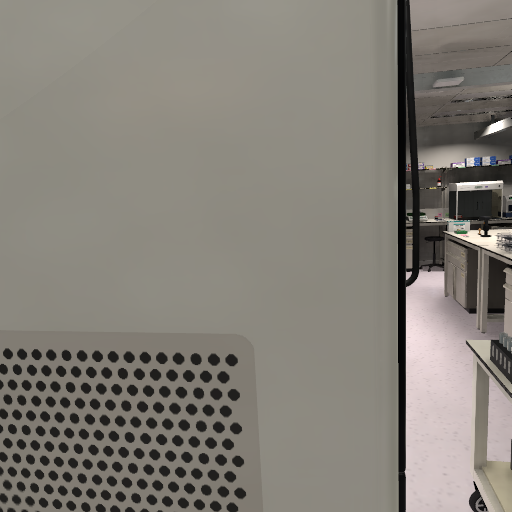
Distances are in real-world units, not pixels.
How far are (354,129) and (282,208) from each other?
0.043 m

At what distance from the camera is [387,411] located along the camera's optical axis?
0.185 metres

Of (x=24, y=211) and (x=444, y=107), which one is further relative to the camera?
(x=444, y=107)

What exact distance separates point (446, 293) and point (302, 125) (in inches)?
240.02

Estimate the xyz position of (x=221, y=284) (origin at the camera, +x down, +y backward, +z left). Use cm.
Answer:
(1.3, -18.9, 1.6)

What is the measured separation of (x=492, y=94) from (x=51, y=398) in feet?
20.133

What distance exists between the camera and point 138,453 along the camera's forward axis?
21.1 cm

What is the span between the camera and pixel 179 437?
0.205 m

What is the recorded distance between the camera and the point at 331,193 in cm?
17.3

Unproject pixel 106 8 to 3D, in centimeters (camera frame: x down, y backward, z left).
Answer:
(-10.8, -17.9, 6.5)

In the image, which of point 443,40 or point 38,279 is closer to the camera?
point 38,279

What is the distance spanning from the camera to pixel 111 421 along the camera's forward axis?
21.1 centimetres

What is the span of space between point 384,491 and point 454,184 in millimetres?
7887

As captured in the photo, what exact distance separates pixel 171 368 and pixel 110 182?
0.305 feet

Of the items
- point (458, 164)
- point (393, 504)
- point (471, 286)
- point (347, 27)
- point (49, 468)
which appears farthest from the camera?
point (458, 164)

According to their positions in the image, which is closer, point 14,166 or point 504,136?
point 14,166

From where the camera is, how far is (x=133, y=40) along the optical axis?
0.179 m

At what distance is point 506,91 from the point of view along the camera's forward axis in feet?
16.376

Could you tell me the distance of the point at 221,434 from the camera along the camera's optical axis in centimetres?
20.0

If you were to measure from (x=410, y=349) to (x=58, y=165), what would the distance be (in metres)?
4.136

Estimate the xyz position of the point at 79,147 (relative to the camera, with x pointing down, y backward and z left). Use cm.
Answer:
(-5.1, -19.2, 8.2)

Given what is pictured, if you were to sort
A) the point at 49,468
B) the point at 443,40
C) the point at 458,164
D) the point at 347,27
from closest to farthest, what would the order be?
1. the point at 347,27
2. the point at 49,468
3. the point at 443,40
4. the point at 458,164

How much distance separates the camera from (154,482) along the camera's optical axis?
0.212 meters
